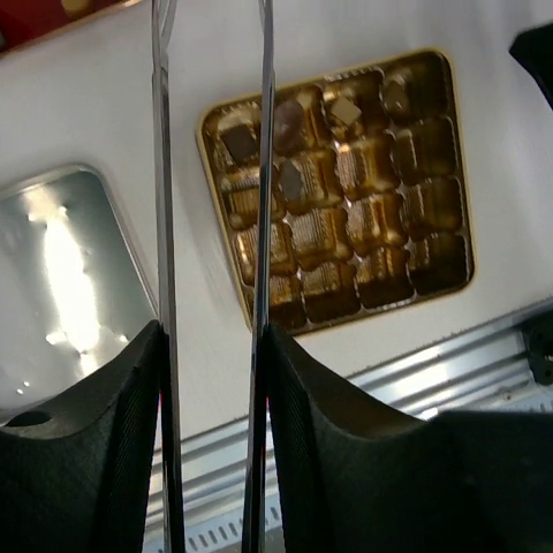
The distance between the lens and the red tray at [38, 31] is 32.9 cm.
I need to move sideways to line up with the red tray at [38, 31], and the move is 13.0 cm left.
Only counting the approach direction, the gold tin at [453, 174] is forward of the fingertip plane by 18.4 cm.
In this image, the gold tin at [453, 174] sits on the gripper's right.
